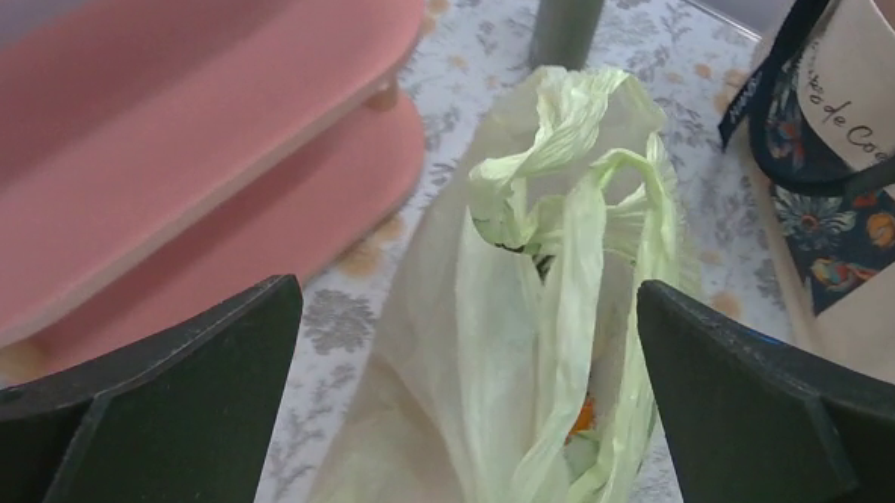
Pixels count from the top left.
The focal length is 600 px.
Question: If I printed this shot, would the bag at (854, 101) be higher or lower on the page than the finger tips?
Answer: In the shot, the bag at (854, 101) appears higher than the finger tips.

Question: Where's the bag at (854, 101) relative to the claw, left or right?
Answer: Easy: right.

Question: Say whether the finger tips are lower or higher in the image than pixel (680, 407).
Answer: In the image, the finger tips appear higher than pixel (680, 407).

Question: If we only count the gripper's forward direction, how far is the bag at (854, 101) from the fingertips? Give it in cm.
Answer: I'd say 23.0 cm.

